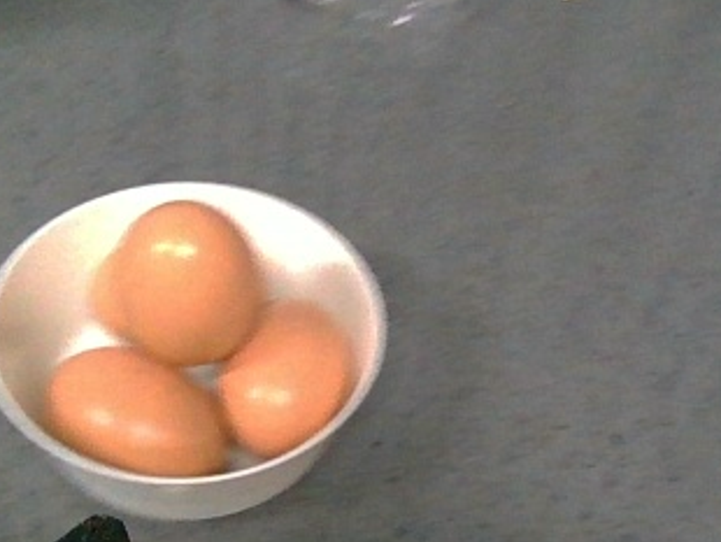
[request] How far is point (568, 22) away from point (303, 247), in cm?
[reply] 28.1 cm
[request] Who is nearer to the camera, point (568, 22) or point (303, 247)?
[reply] point (303, 247)
[request] Which is more close to camera, point (5, 391) or point (559, 524)?
[reply] point (5, 391)
[request] At what distance from the camera does point (622, 438) appear, in cm?
[reply] 33.2 cm
[request] How do point (250, 329) and point (140, 119) compare, which is closer to the camera?
[reply] point (250, 329)
[request] Give me the direct distance from point (250, 329) to point (140, 119). (Unit: cm)
[reply] 16.8 cm
